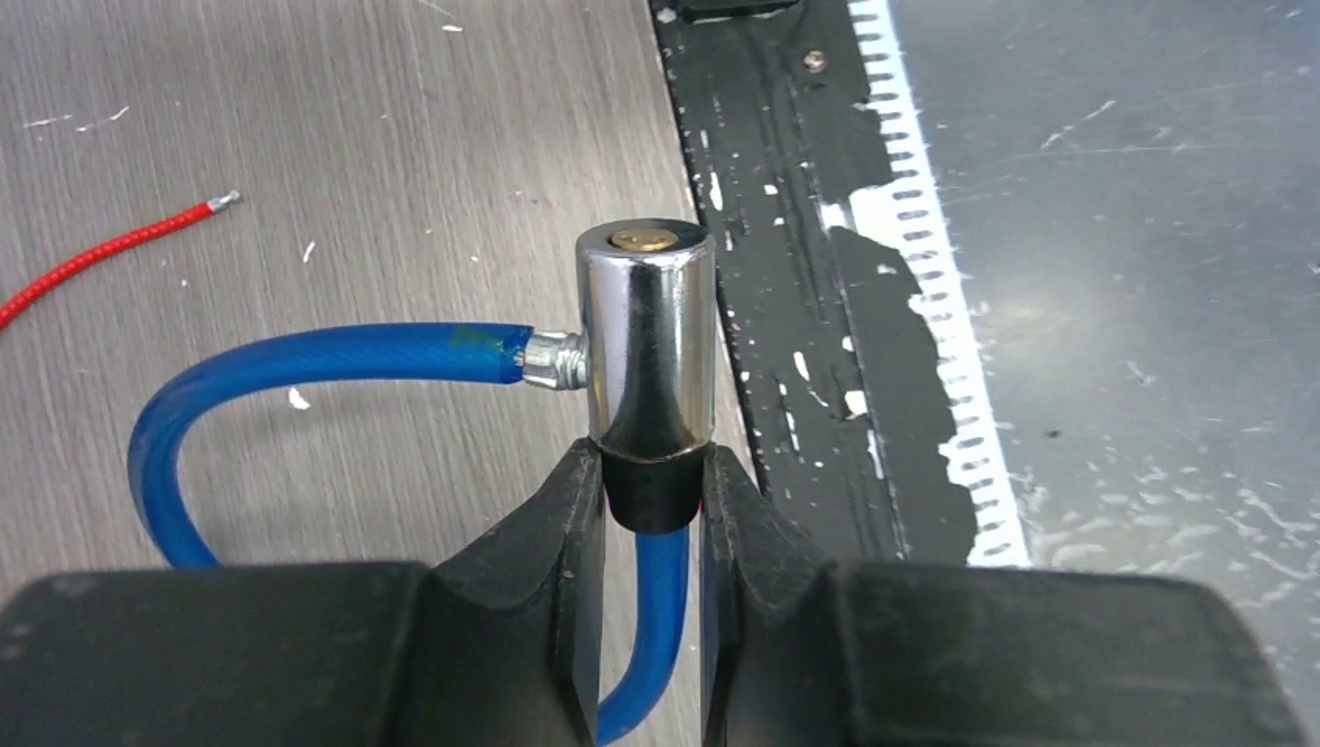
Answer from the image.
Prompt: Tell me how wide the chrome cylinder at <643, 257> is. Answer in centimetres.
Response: 2.3

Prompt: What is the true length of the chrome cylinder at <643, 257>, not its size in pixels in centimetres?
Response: 4.4

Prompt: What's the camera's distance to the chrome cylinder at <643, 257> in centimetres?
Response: 11.0

